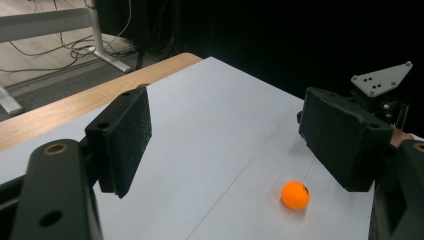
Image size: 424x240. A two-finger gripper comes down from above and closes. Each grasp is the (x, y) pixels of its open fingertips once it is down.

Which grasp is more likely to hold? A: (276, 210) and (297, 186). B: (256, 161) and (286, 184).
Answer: A

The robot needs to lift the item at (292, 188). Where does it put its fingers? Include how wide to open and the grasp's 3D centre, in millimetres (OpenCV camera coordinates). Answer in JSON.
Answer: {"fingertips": [[273, 187], [308, 215]], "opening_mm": 61, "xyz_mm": [121, 124, 331]}

